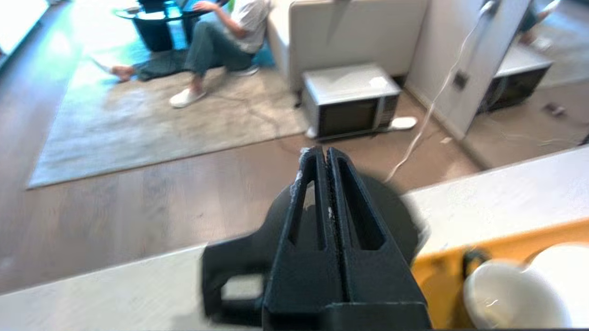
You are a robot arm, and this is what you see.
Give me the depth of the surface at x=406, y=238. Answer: ~0.24 m
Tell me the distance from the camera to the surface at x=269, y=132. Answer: ~1.98 m
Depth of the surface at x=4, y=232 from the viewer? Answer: ~1.46 m
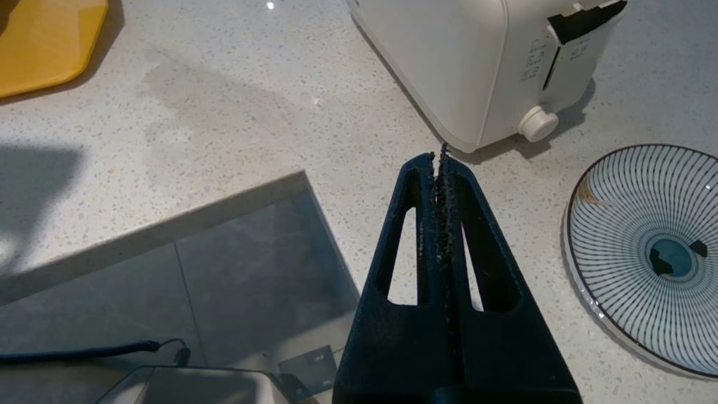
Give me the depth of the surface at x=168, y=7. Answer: ~0.49 m
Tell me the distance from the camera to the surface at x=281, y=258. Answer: ~0.37 m
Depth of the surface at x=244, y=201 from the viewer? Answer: ~0.39 m
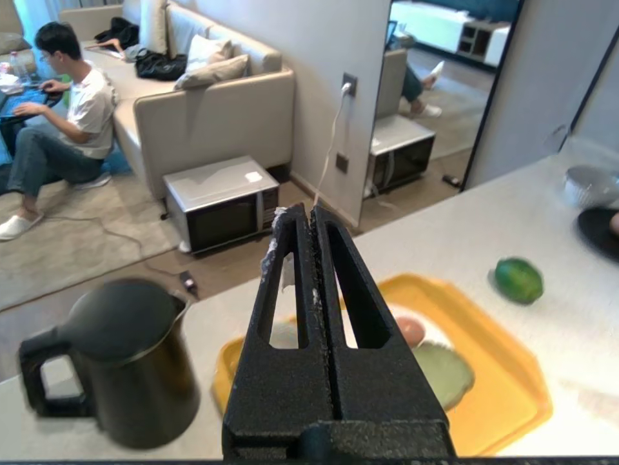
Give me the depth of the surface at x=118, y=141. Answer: ~2.66 m
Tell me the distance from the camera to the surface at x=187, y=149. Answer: ~2.14 m
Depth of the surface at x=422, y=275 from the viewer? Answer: ~0.77 m
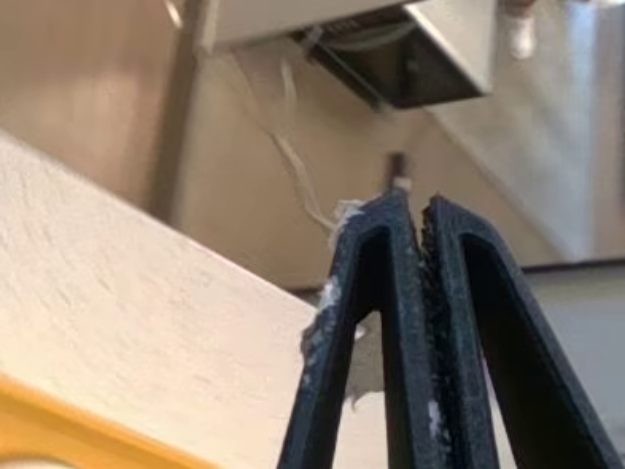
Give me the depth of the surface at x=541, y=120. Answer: ~3.61 m
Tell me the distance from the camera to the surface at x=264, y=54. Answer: ~2.29 m
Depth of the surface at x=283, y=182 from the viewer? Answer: ~2.28 m
